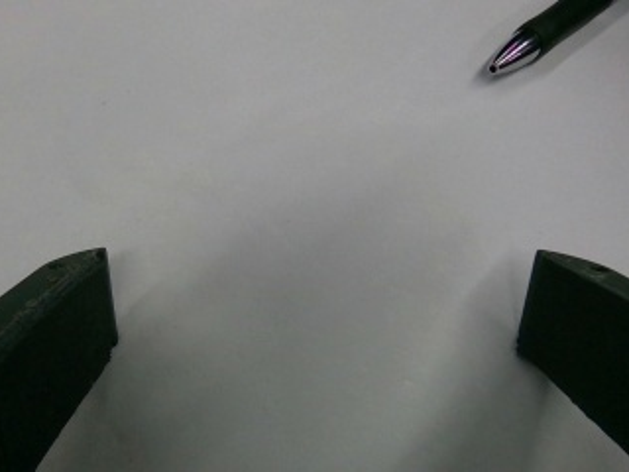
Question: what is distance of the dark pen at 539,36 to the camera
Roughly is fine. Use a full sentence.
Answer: The camera's distance to the dark pen at 539,36 comes out to 0.14 m.

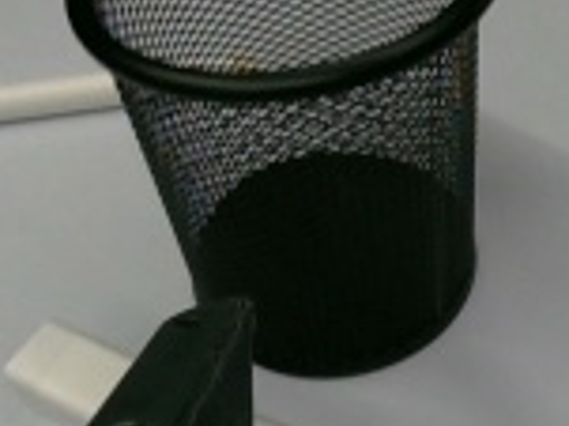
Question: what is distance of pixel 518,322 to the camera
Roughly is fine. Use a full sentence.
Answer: The camera's distance to pixel 518,322 comes out to 0.22 m.

